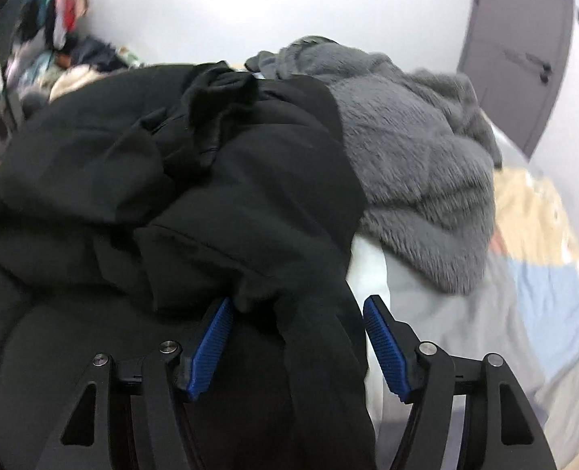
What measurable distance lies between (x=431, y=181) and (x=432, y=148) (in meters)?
0.033

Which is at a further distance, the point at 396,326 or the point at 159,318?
the point at 159,318

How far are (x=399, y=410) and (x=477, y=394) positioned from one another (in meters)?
0.090

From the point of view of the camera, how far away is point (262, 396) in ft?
0.299

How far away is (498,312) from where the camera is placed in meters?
0.158

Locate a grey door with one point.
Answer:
(515, 54)

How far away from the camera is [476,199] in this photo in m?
0.164

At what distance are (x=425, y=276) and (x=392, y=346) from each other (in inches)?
5.41

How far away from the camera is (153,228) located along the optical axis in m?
0.088

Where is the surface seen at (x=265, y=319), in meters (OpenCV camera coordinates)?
(-0.011, 0.039, 0.109)

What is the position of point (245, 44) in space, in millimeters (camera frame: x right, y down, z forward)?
(-294, -1238, 1242)

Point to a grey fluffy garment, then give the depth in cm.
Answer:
(414, 159), 17.8 cm

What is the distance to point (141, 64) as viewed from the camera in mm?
1254

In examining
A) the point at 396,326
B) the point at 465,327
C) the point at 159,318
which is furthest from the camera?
the point at 465,327

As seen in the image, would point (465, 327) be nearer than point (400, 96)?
Yes

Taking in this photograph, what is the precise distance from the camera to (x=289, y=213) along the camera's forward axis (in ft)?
0.355

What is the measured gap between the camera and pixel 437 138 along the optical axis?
0.597 feet

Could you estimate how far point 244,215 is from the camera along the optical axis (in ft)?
0.317

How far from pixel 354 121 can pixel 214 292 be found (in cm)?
19.2
